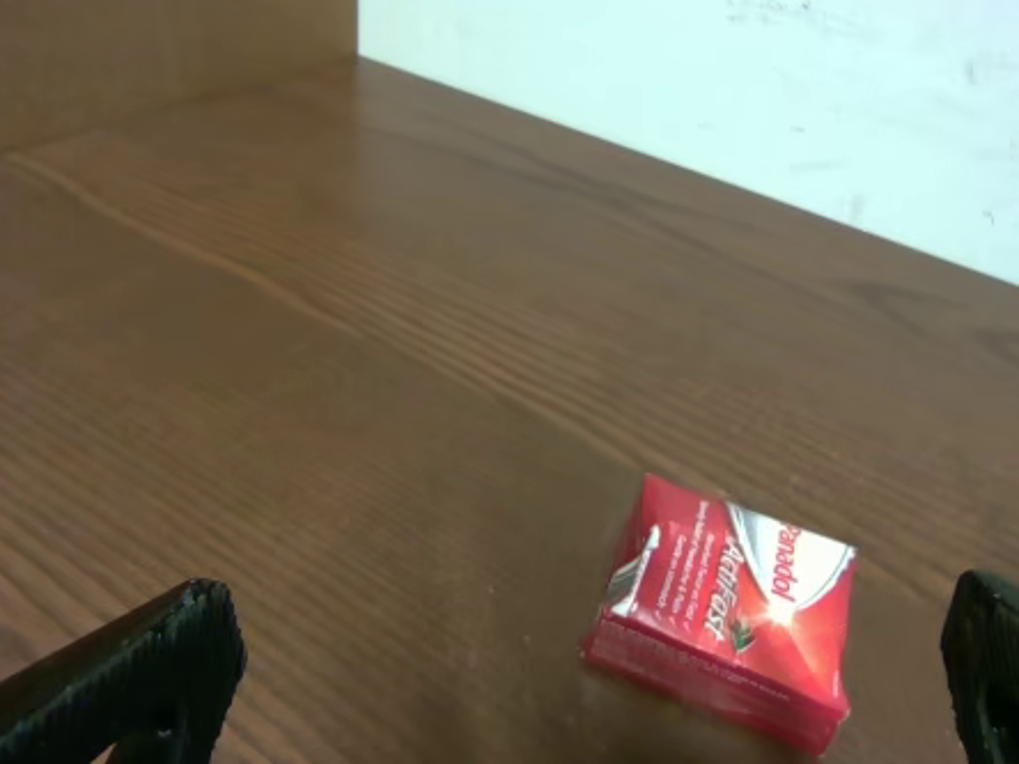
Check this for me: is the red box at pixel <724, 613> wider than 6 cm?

Yes

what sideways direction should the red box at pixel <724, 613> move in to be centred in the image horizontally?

Left

